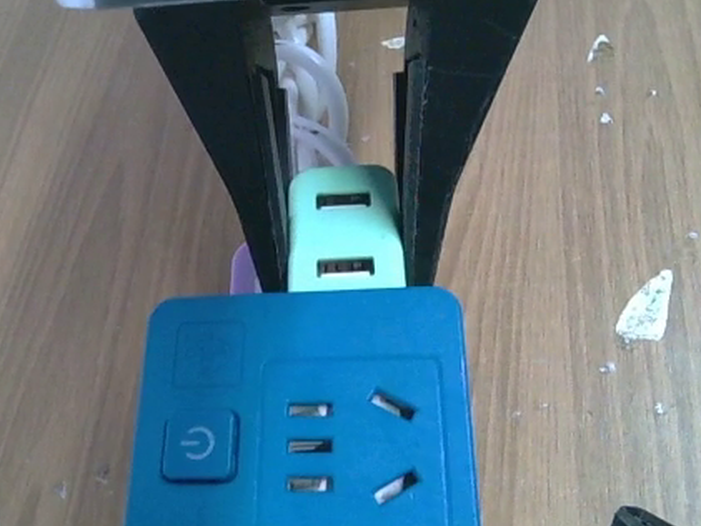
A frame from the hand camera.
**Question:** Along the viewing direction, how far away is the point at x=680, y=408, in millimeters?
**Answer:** about 194 millimeters

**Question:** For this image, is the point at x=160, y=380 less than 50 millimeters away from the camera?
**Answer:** no

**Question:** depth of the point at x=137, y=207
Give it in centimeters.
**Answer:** about 26 centimeters

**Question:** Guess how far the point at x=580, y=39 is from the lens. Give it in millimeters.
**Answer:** about 273 millimeters

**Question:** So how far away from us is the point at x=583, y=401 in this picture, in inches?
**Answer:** about 8 inches

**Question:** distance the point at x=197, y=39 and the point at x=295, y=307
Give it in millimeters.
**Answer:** about 51 millimeters

